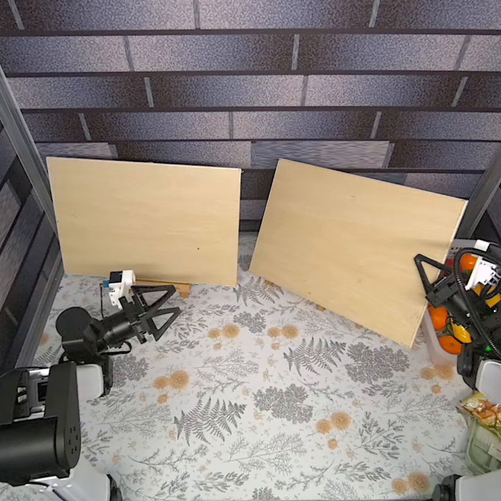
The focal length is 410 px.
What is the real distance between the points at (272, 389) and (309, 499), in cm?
22.9
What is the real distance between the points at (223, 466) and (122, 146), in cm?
78.8
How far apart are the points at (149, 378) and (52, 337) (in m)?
0.278
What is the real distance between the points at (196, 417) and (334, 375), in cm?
32.6
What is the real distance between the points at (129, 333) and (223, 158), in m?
0.538
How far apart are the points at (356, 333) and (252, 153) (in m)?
0.529
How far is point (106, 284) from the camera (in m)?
0.824
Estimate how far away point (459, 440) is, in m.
0.856
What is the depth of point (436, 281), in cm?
76.3
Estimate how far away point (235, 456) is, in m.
0.838
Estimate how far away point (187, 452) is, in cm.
84.6
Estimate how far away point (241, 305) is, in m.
1.082
